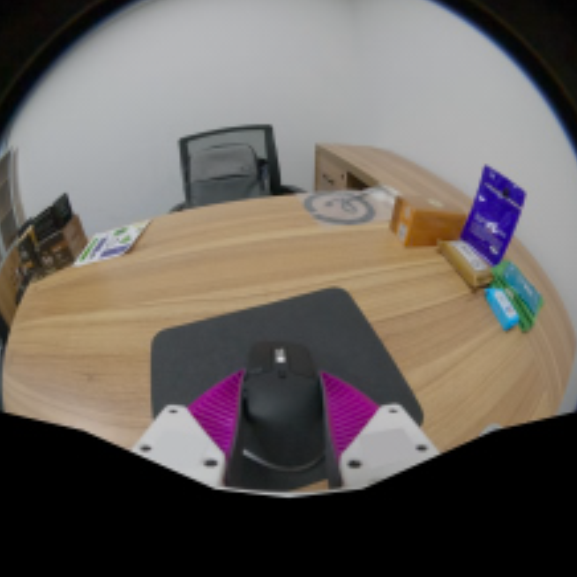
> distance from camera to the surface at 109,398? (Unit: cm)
It's about 17.9 cm away.
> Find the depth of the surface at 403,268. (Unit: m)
Roughly 0.338 m.
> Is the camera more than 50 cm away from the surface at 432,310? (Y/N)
N.
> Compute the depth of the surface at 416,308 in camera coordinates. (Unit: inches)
Roughly 11.0 in.
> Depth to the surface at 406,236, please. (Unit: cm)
Approximately 36.9 cm.
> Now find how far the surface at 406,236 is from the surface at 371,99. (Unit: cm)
That's roughly 149.5 cm.
